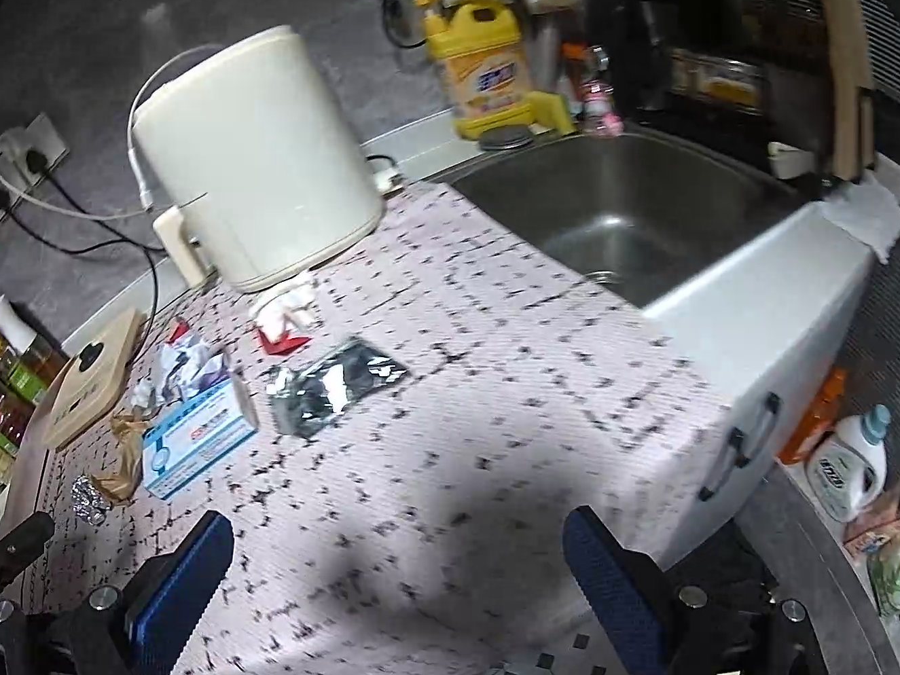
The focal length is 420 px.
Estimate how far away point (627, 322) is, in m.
0.24
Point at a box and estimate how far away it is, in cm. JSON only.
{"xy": [205, 427], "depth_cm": 29.9}
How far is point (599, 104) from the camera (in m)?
0.36
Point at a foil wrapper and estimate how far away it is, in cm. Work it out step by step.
Location: (307, 399)
Endpoints: (273, 414), (376, 349)
Apparent size = √((376 - 273)² + (414 - 349)²) = 122 px
Actual size ≈ 9.5 cm
Depth = focal length × actual size / apparent size = 420 × 9.5 / 122 = 32.7 cm
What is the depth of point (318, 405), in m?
0.30
